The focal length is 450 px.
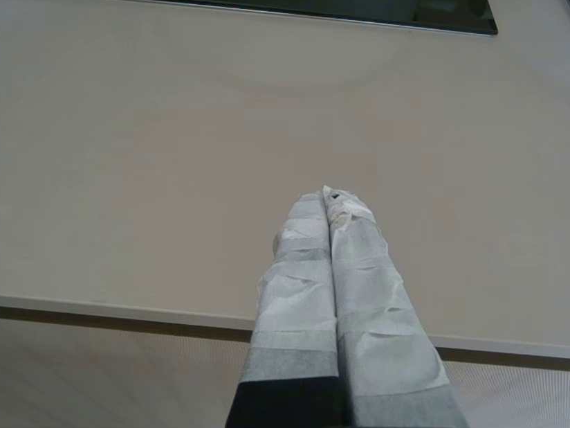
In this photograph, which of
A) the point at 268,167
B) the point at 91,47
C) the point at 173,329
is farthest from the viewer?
the point at 91,47

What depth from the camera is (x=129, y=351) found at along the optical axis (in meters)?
0.23

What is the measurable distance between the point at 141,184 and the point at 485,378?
0.22 m

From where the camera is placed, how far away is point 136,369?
248 millimetres

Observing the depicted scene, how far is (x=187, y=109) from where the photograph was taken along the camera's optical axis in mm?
303

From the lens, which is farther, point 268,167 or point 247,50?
point 247,50

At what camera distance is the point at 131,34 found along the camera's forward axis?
1.142ft

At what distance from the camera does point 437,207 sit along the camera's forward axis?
265 millimetres

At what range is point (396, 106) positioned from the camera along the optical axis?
0.32 metres

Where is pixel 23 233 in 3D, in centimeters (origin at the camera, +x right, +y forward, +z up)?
(-14.2, 24.2, -1.1)

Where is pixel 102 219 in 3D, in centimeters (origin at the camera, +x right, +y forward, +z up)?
(-10.2, 24.9, -0.3)

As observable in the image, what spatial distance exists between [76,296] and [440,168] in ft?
0.73

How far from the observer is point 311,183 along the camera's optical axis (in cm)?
26.9

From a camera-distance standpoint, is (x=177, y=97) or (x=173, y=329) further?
(x=177, y=97)

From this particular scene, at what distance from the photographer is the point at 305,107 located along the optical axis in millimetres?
310

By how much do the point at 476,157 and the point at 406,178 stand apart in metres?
0.05

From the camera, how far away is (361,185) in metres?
0.27

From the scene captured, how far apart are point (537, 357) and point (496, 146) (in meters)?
0.14

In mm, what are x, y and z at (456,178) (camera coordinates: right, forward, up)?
(108, 279, 22)

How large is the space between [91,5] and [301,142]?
0.729ft

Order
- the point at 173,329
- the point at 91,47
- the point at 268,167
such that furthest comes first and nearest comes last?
the point at 91,47 → the point at 268,167 → the point at 173,329

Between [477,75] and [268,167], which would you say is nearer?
[268,167]
